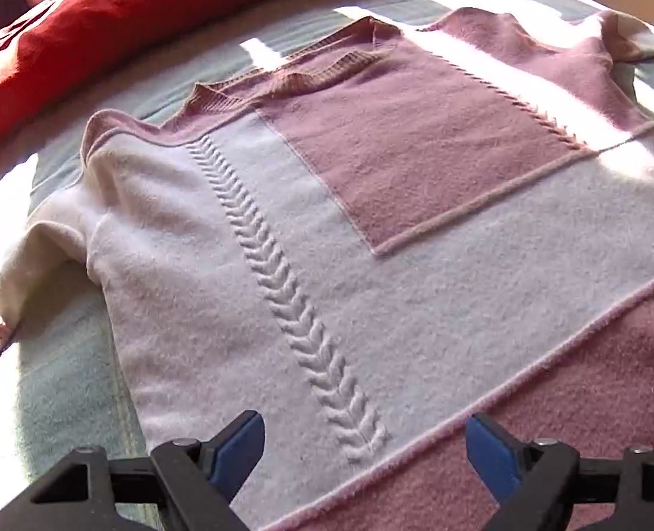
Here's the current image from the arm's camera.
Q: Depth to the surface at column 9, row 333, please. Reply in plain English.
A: In this image, the depth of the surface at column 9, row 333 is roughly 267 millimeters.
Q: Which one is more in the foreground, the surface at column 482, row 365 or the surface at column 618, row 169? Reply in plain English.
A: Weighing the surface at column 482, row 365 against the surface at column 618, row 169 for camera distance, the nearer is the surface at column 482, row 365.
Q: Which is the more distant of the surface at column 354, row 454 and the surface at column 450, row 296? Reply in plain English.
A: When the surface at column 354, row 454 and the surface at column 450, row 296 are compared by camera distance, the farther is the surface at column 450, row 296.
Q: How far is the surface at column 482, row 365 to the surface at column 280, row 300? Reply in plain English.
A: The real-world distance between the surface at column 482, row 365 and the surface at column 280, row 300 is approximately 107 millimeters.
